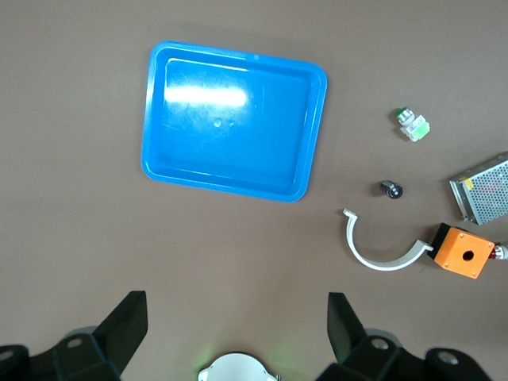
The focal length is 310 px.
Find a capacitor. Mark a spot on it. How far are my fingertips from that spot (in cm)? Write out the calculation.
Where the fingertips would meet: pixel (237, 310), depth ≈ 16.4 cm
Capacitor: pixel (390, 190), depth ≈ 57.9 cm
Ahead = object depth - fingertip depth = 57.9 - 16.4 = 41.5 cm
Right of the fingertips ≈ 26.4 cm
Down from the fingertips ≈ -6.9 cm
Distance = √(ahead² + right² + down²) = √(41.5² + 26.4² + (-6.9)²) = 49.7 cm
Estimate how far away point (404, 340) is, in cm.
70.0
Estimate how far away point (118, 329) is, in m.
0.120
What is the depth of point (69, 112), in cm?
62.4
